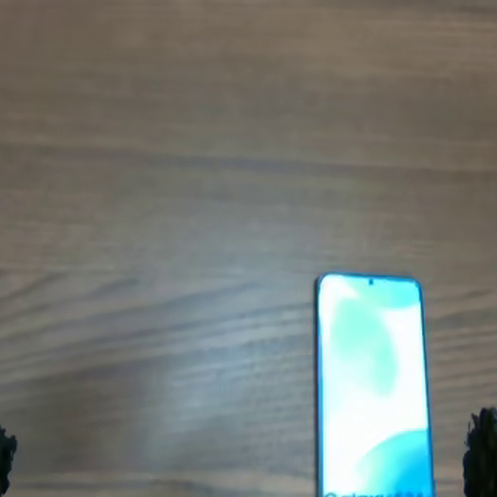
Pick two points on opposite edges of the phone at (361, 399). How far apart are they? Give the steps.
Physical span ≈ 7.4 cm
Edge pixels: (318, 400), (428, 399)
Apparent span = √((428 − 318)² + (400 − 399)²) = 110 px
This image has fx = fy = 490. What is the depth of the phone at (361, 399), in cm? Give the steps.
Distance = focal length × physical span ÷ apparent span = 490 × 7.4 ÷ 110 = 33.0 cm
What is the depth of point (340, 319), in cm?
32.6
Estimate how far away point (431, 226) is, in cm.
36.7
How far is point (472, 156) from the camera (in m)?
0.391
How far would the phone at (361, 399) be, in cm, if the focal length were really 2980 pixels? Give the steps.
Distance = focal length × physical span ÷ apparent span = 2980 × 7.4 ÷ 110 = 200.5 cm
